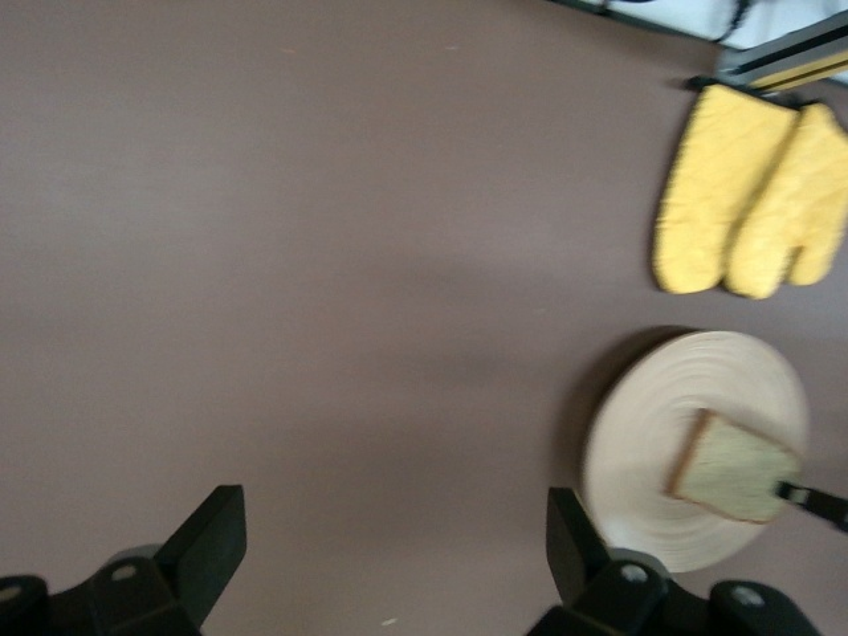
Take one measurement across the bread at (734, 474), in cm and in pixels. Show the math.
True size ≈ 11.9 cm
Opposite edges: (717, 513), (754, 432)
Size in the image = √((754 - 717)² + (513 - 432)²) = 89 px
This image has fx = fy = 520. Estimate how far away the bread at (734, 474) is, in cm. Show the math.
Depth = focal length × true size / size in the image = 520 × 11.9 / 89 = 69.5 cm
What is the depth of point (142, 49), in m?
0.434
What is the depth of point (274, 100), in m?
0.467
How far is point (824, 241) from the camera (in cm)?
63.4
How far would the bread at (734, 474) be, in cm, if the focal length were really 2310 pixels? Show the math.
Depth = focal length × true size / size in the image = 2310 × 11.9 / 89 = 308.9 cm
